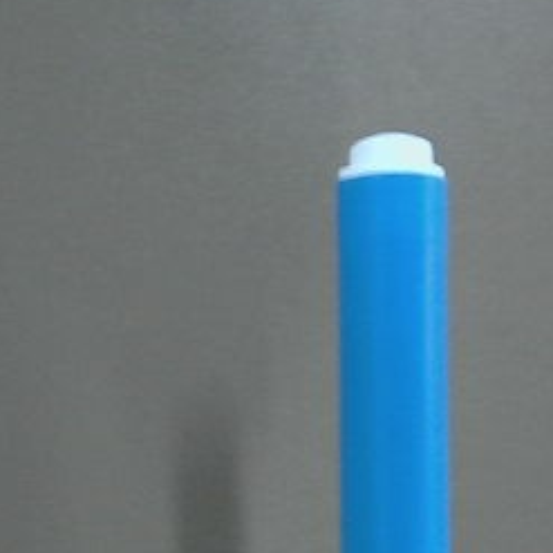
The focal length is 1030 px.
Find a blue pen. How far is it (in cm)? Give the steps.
Pixel: (390, 182)
Opposite edges: (343, 479), (446, 478)
Span in the image = sqrt((446 - 343)^2 + (479 - 478)^2) = 103 px
Real span: about 1.3 cm
Distance from the camera = focal length * real span / span in the image = 1030 * 1.3 / 103 = 13.0 cm
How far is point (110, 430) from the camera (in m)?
0.244
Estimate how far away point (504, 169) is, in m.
0.258
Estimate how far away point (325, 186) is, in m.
0.253
